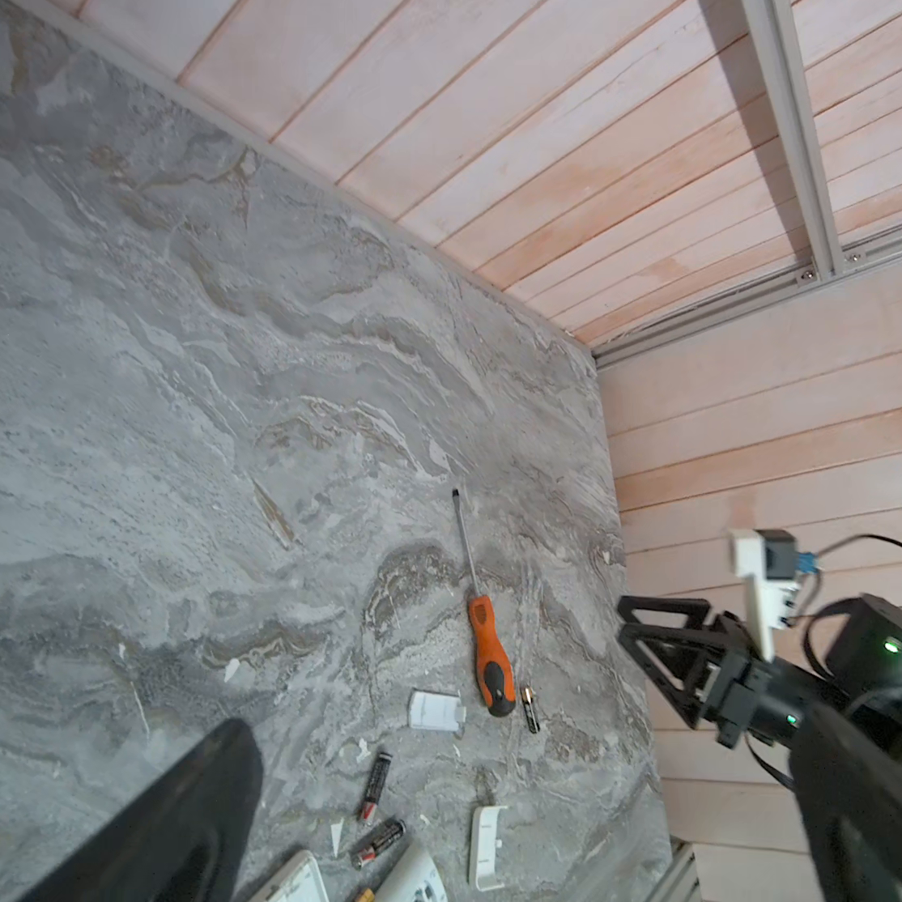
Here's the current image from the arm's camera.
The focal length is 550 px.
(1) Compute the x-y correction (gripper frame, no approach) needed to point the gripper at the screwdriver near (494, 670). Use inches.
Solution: Go 0.9 inches to the left and 12.9 inches down.
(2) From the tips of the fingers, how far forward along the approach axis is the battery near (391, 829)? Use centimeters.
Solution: Something like 17.2 centimeters.
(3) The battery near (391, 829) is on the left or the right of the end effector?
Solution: I'm going with left.
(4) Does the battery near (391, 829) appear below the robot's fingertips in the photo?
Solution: Yes.
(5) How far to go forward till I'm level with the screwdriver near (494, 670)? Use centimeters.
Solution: Approx. 30.1 centimeters.
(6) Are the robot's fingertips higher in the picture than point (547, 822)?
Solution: Yes.
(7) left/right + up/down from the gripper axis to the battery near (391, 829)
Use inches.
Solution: To line the gripper up with the battery near (391, 829) in its own frame, it should move 3.6 inches to the left and 13.0 inches down.
